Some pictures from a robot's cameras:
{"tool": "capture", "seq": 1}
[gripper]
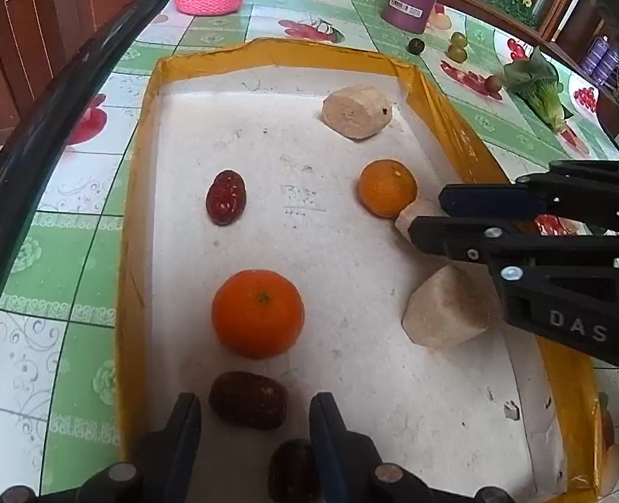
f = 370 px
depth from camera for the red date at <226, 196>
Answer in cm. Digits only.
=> 16.7
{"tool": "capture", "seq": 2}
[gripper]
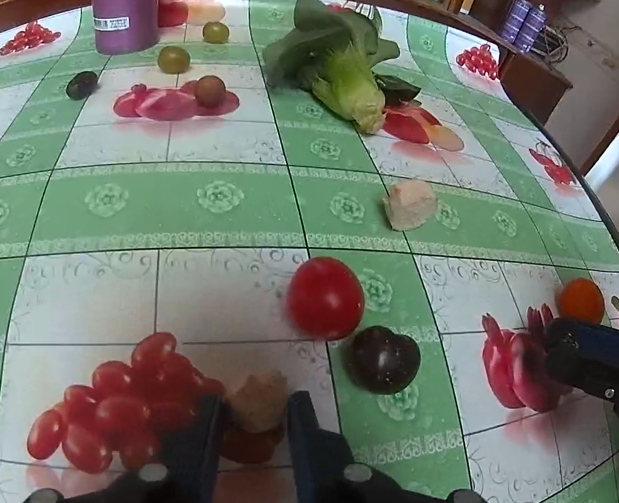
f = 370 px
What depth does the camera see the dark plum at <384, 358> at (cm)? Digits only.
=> 12.6
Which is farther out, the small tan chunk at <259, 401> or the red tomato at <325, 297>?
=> red tomato
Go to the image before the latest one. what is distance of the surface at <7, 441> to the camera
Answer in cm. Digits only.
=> 9.5
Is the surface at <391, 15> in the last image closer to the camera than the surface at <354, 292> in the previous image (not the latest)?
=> Nope.
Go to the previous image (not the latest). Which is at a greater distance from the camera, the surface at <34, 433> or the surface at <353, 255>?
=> surface at <353, 255>
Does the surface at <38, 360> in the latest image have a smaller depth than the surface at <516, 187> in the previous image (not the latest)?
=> Yep.
